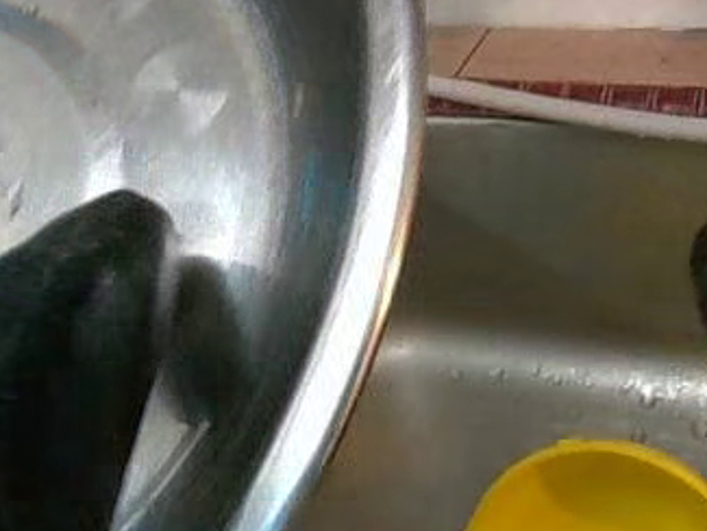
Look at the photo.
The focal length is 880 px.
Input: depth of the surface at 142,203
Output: ~9.6cm
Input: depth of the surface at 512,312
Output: ~44.1cm
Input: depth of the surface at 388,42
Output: ~8.5cm
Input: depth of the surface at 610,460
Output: ~32.1cm
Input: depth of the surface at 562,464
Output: ~32.8cm
